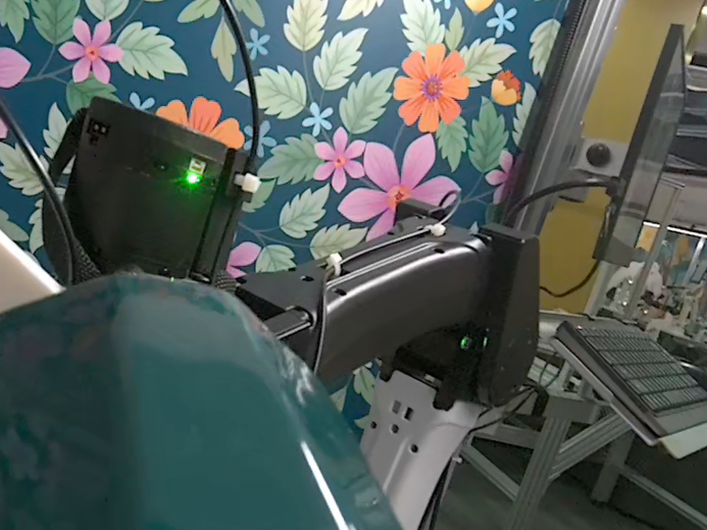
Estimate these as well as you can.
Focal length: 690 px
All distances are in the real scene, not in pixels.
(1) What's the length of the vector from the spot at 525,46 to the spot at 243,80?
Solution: About 331 mm
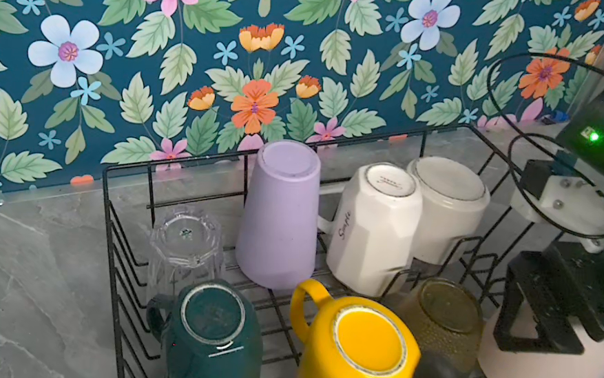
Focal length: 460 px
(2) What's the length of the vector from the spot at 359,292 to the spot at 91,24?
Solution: About 404 mm
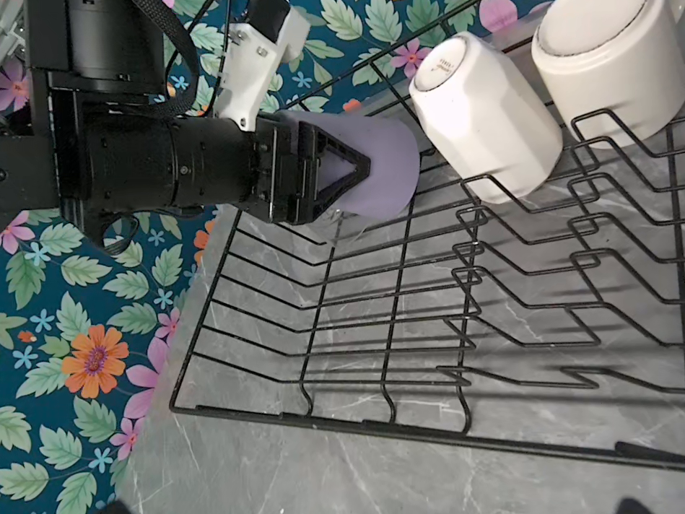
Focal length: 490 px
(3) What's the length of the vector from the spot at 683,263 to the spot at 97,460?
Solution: About 806 mm
